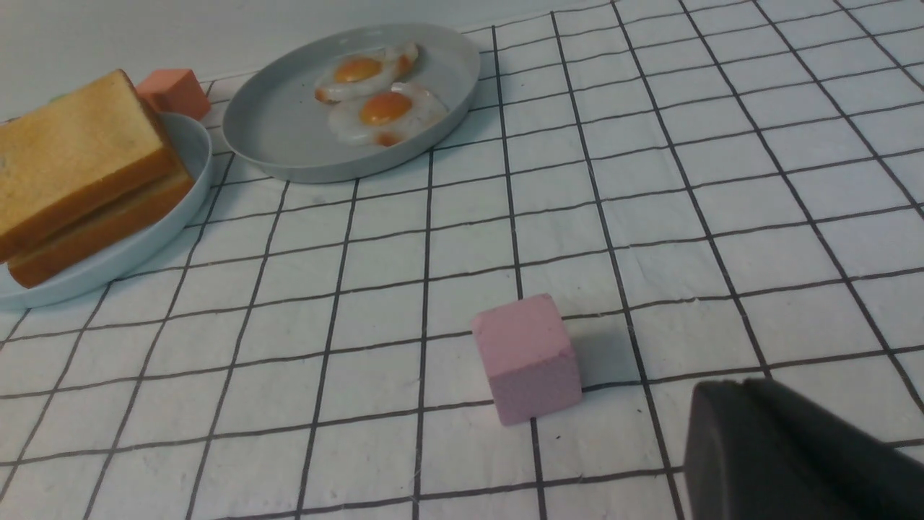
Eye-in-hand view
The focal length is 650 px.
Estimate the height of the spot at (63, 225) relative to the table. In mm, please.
It's 30 mm up.
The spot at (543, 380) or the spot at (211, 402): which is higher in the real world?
It's the spot at (543, 380).
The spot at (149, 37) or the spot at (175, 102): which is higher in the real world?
The spot at (149, 37) is higher.
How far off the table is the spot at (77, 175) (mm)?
It's 45 mm up.
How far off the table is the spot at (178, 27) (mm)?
It's 46 mm up.
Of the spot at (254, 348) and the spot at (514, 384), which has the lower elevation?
The spot at (254, 348) is lower.
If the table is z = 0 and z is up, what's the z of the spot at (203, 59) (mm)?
Its height is 15 mm.
